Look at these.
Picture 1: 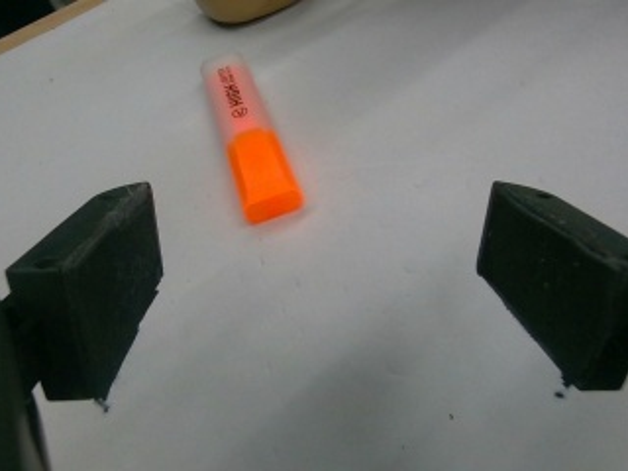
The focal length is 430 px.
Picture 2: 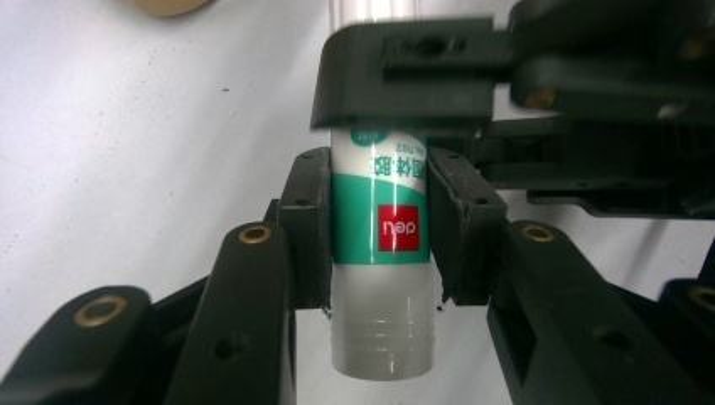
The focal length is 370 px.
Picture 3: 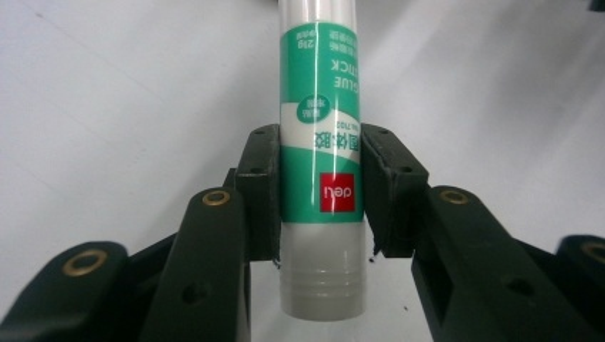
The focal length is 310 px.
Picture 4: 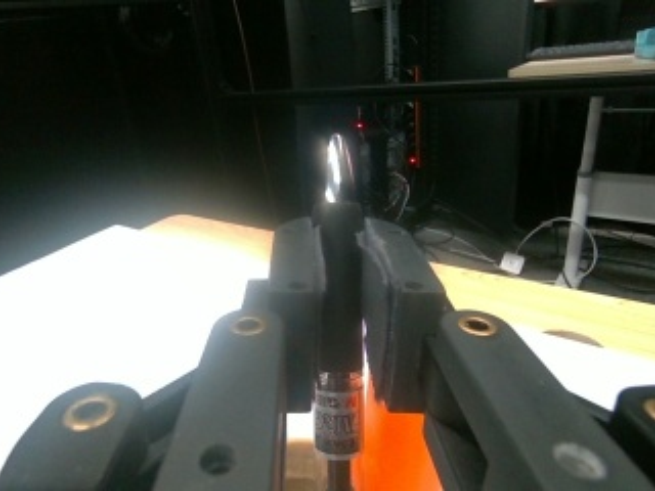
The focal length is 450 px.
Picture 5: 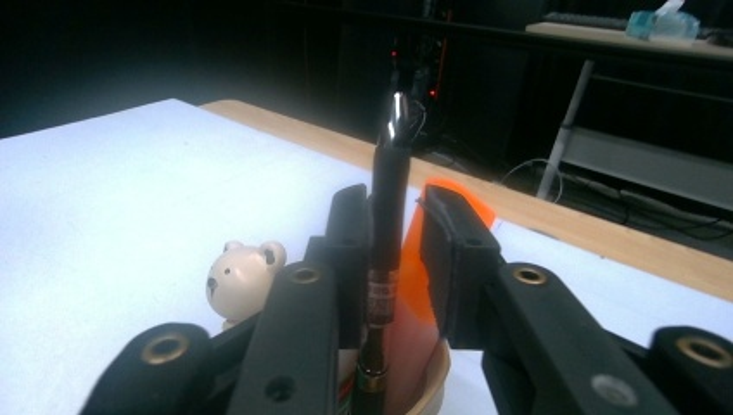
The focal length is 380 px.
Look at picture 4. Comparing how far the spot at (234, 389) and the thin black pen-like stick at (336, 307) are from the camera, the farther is the thin black pen-like stick at (336, 307).
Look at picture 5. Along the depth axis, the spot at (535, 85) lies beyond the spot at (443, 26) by 46.9 cm.
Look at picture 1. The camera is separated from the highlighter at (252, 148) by 18.0 cm.
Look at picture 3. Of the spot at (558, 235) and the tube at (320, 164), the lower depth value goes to the tube at (320, 164).
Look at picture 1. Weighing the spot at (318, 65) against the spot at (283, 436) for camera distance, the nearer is the spot at (283, 436).
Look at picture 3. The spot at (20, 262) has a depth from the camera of 13.3 cm.
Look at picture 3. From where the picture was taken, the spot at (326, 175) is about 8.2 cm away.
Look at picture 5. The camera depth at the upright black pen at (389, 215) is 9.7 cm.
